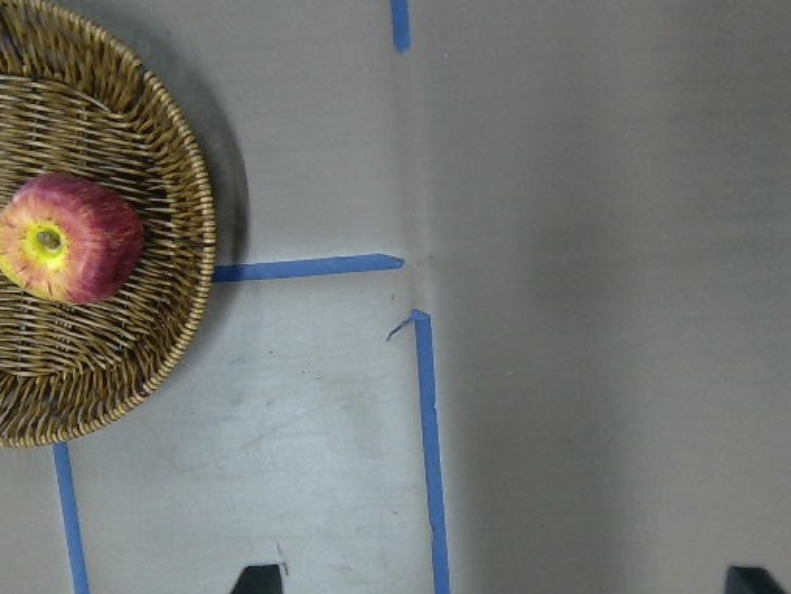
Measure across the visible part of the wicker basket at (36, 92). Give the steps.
Actual span ≈ 23.3 cm
Edges: (71, 13), (71, 437)
Apparent span = 437 − 13 = 424 px
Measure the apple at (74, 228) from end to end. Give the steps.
Actual span ≈ 6.7 cm
Edges: (32, 293), (103, 185)
Apparent span = √((103 − 32)² + (293 − 185)²) = 129 px
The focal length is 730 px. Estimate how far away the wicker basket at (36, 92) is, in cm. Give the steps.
Distance = focal length × actual span ÷ apparent span = 730 × 23.3 ÷ 424 = 40.1 cm
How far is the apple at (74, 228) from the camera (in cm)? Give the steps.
Distance = focal length × actual span ÷ apparent span = 730 × 6.7 ÷ 129 = 37.9 cm
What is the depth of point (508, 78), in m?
0.418
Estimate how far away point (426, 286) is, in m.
0.441
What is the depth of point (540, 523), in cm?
46.6
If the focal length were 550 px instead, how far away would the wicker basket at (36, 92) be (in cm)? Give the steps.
Distance = focal length × actual span ÷ apparent span = 550 × 23.3 ÷ 424 = 30.2 cm
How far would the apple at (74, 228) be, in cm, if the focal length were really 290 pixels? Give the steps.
Distance = focal length × actual span ÷ apparent span = 290 × 6.7 ÷ 129 = 15.1 cm
